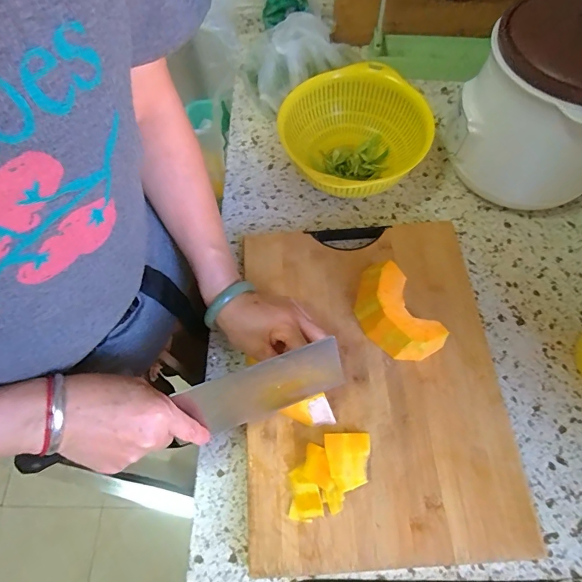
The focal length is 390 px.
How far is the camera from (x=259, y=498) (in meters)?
0.415

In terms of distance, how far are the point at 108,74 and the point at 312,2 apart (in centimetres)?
66.2

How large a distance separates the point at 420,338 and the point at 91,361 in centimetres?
34.1

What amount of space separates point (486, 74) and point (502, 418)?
0.406 metres

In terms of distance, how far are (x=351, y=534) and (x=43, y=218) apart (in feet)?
1.291

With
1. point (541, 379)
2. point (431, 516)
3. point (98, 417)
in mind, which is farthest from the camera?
point (541, 379)

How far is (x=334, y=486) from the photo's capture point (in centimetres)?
39.7

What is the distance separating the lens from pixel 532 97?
0.424 meters

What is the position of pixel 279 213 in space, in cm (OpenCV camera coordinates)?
(-1.7, -11.7, 59.5)

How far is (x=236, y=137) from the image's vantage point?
661 millimetres

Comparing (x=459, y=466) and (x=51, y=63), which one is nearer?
(x=51, y=63)

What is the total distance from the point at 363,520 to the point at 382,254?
0.313m

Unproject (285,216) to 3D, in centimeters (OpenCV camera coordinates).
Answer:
(-0.9, -11.2, 59.0)

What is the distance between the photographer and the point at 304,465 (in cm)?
41.6

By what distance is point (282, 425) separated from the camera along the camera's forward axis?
44.4 centimetres

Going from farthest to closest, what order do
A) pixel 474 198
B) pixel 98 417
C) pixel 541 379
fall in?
pixel 474 198 → pixel 541 379 → pixel 98 417

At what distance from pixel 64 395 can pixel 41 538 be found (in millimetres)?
1159

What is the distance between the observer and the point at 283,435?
1.443ft

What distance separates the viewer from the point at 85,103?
0.703 ft

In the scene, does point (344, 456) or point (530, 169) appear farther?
point (530, 169)

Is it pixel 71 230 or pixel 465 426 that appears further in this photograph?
pixel 465 426

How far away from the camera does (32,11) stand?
0.180 m

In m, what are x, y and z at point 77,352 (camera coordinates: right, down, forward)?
(-0.176, 0.051, 0.324)
